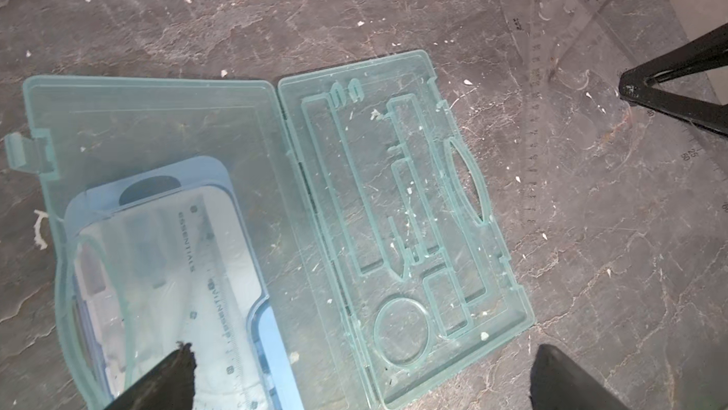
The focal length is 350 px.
<question>Is it a move to the right to line the TCP up with the case at [149, 120]? Yes or no?</question>
<answer>No</answer>
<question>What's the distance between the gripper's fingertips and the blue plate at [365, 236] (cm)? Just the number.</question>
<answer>Blue plate not visible</answer>
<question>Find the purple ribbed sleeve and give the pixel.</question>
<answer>Not visible</answer>
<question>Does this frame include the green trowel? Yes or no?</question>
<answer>No</answer>
<question>How much approach distance remains between the fingertips and the moulded tray at [405, 202] (cm)? Just the number.</question>
<answer>20.1</answer>
